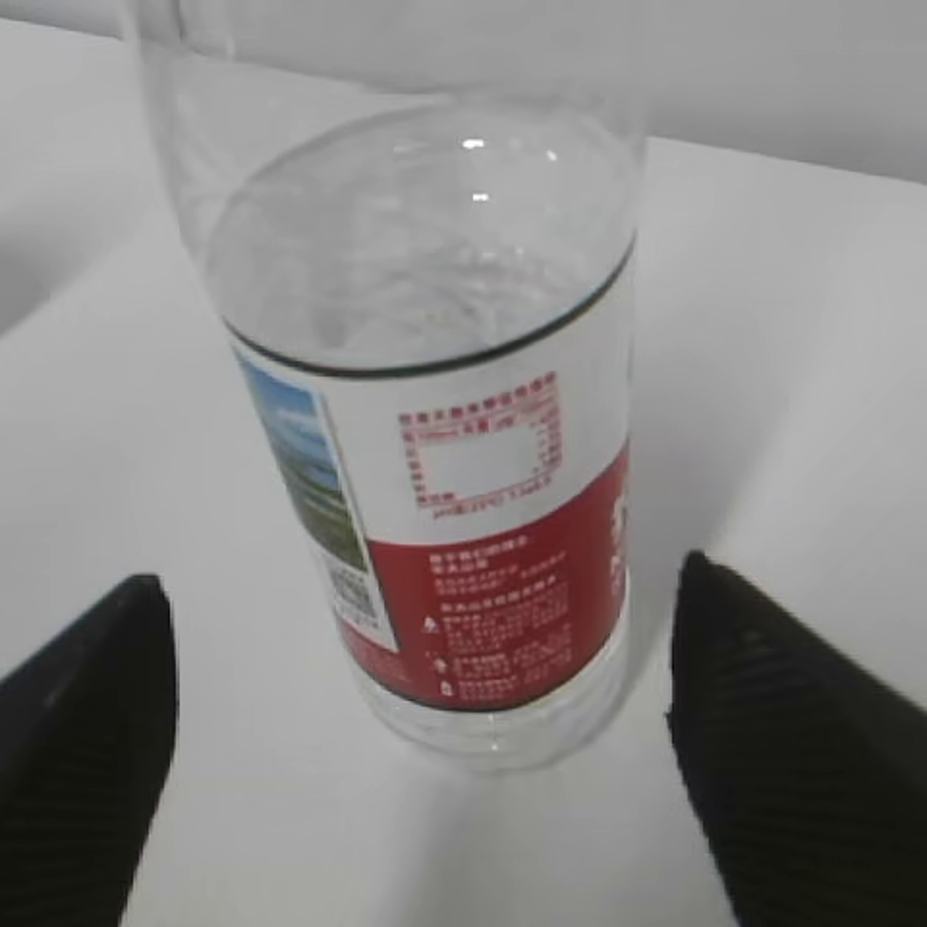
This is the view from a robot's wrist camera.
Measured from the fingertips in the gripper frame, the bottle @ (x=427, y=427) lies 1 mm right, 20 mm up and 18 mm forward.
